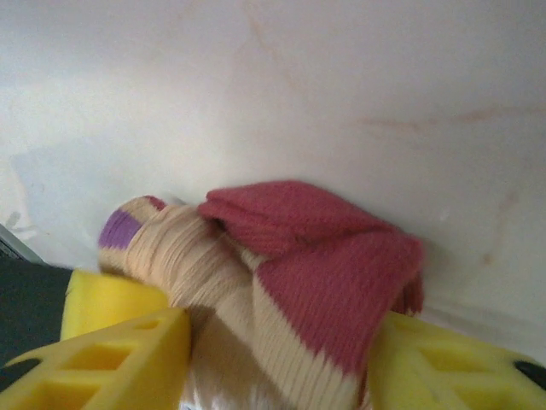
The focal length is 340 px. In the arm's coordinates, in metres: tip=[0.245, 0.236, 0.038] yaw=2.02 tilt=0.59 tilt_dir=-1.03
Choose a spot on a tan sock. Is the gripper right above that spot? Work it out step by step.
Tan sock: pixel (284, 259)
Spot straight below the gripper: (276, 324)
Gap right in the image ≈ -0.001 m
Gap up in the image ≈ 0.019 m
Image right, in the arm's axes = (cos(yaw), sin(yaw)) = (cos(2.02), sin(2.02)) = (-0.434, 0.901)
Image up, in the arm's axes = (-sin(yaw), cos(yaw)) = (-0.901, -0.434)
Move = gap right × image right + gap up × image up = -0.001 × (-0.434, 0.901) + 0.019 × (-0.901, -0.434) = (-0.017, -0.009) m
Goal = tip + move = (0.245, 0.236) + (-0.017, -0.009) = (0.228, 0.227) m
Length of the move = √((-0.017)² + (-0.009)²) = 0.019 m
Lined up (within 0.02 m)? 0.019 < 0.02, so yes
